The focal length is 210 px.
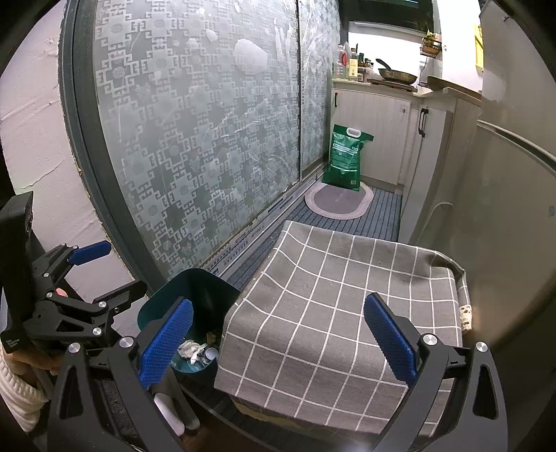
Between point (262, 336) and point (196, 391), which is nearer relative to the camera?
point (262, 336)

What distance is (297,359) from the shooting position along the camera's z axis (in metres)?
0.178

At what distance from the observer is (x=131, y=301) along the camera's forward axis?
0.139 meters

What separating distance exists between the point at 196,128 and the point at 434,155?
0.666 meters

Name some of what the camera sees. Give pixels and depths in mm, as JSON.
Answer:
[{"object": "grey checked cloth", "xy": [348, 296], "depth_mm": 247}, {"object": "bin", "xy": [202, 292], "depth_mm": 535}]

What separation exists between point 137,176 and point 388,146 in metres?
1.389

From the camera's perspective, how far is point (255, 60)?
22.04 inches

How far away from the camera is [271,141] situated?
0.830m

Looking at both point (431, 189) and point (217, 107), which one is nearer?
point (431, 189)

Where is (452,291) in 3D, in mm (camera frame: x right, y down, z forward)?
(238, 78, 208)

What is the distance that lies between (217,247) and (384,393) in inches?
27.64

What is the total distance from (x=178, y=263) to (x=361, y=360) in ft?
1.933

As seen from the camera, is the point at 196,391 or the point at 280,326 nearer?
the point at 280,326

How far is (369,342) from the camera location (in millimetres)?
186

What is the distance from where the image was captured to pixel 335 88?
1139 millimetres

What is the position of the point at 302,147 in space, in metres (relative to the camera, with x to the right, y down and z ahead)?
(0.141, -0.478, 1.104)

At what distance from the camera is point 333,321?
0.711 feet

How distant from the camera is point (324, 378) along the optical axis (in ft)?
0.544
